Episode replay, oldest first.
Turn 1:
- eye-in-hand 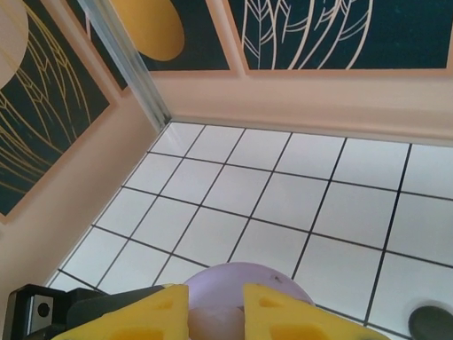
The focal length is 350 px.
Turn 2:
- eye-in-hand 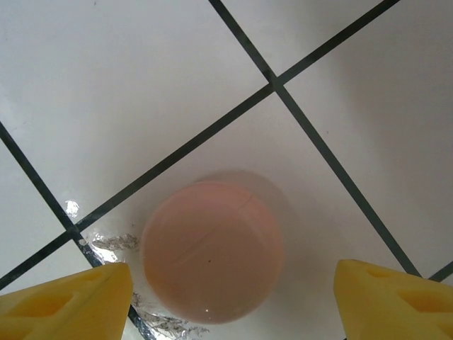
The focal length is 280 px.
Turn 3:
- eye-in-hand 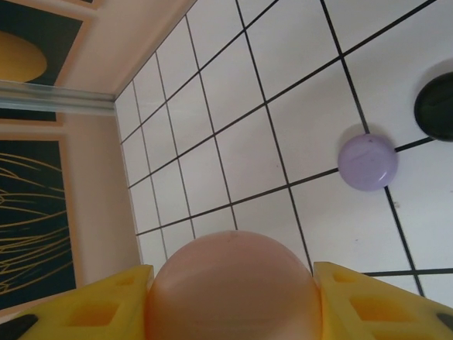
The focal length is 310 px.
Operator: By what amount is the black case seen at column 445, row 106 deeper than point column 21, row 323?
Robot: Approximately 5.9 in.
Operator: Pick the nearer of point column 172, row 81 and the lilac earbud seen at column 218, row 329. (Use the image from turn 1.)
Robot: The lilac earbud seen at column 218, row 329.
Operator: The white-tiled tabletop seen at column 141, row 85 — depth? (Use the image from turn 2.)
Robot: Approximately 4.4 in.
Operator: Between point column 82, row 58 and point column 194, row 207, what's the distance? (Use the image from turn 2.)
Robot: Approximately 3.0 in.
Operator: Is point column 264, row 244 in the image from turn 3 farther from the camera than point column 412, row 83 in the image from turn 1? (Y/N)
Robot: N.
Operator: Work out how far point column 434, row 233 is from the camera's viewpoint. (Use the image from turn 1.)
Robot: Approximately 18.2 in.
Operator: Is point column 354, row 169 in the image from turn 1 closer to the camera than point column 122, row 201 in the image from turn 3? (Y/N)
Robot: Y.
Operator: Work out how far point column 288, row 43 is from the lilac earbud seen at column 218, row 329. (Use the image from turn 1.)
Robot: Approximately 21.7 in.
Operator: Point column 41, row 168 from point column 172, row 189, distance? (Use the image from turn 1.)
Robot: Approximately 9.8 in.
